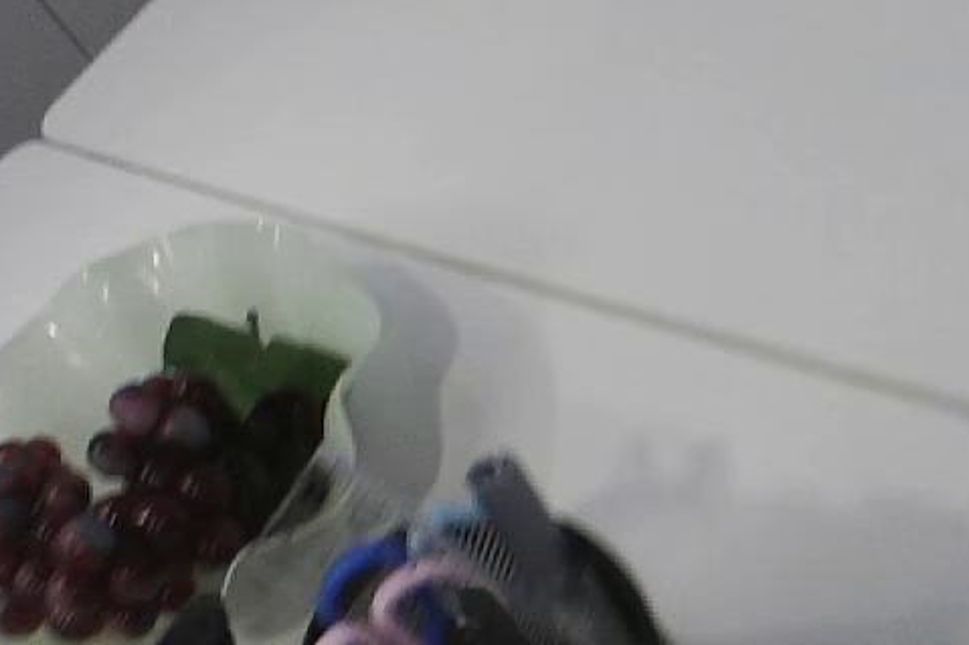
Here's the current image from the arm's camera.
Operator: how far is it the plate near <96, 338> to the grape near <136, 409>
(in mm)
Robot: 145 millimetres.
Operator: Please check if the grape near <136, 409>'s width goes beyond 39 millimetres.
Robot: No.
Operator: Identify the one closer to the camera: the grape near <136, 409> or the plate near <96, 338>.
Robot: The grape.
